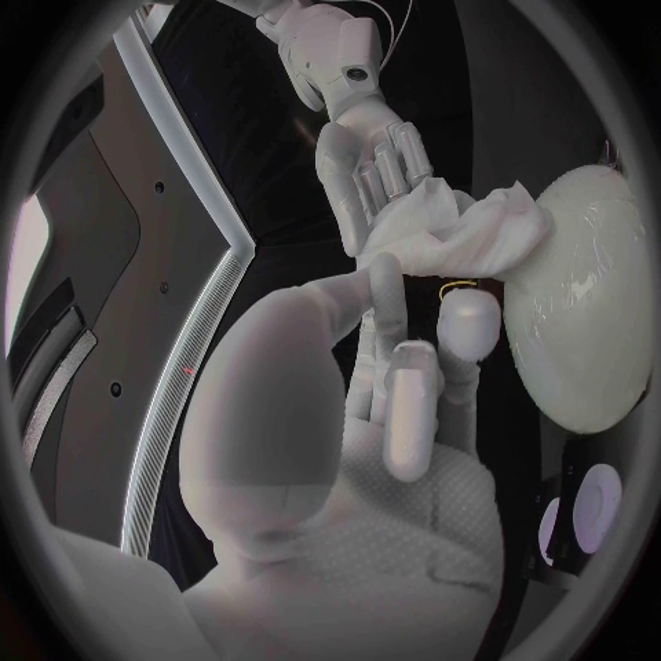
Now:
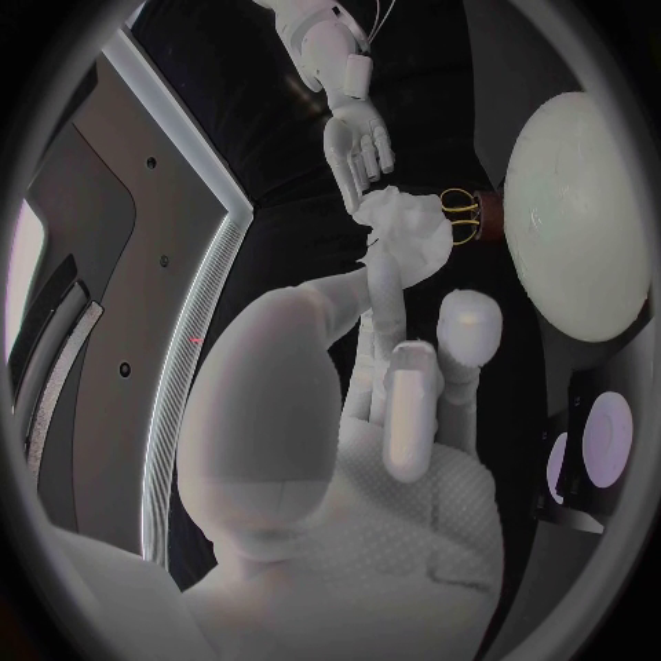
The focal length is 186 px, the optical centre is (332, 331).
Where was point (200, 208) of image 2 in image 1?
[203, 240]
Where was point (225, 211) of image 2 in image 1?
[227, 245]
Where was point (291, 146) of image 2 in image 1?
[295, 189]
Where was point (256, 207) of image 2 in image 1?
[258, 244]
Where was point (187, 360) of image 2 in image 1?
[179, 389]
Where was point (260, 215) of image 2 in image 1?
[262, 253]
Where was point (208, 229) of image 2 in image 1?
[210, 261]
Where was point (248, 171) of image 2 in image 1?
[252, 209]
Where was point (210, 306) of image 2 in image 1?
[206, 338]
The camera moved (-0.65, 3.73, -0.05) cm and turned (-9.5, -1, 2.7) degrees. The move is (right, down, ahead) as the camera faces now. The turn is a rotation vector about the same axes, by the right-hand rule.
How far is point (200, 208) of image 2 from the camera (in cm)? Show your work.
Match in image 1: (203, 240)
Lens distortion: too large to triangulate
Depth by eye ≈ 103.1 cm
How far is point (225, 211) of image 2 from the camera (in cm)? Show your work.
Match in image 1: (227, 245)
Lens distortion: too large to triangulate
Depth by eye ≈ 119.6 cm
